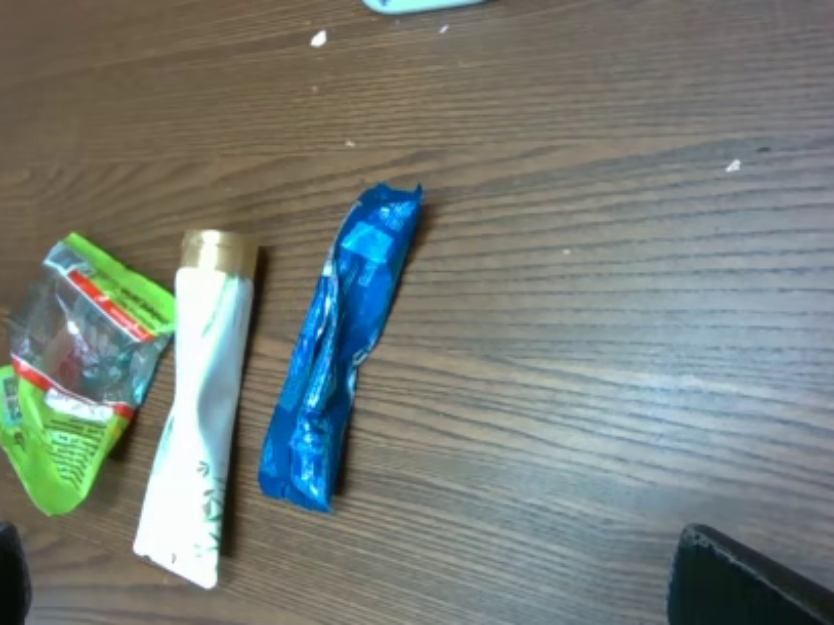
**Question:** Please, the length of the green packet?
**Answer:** 15.6cm.

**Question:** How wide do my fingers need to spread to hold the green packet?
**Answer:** 10.1cm.

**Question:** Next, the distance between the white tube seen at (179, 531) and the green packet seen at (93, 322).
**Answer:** 15.7cm.

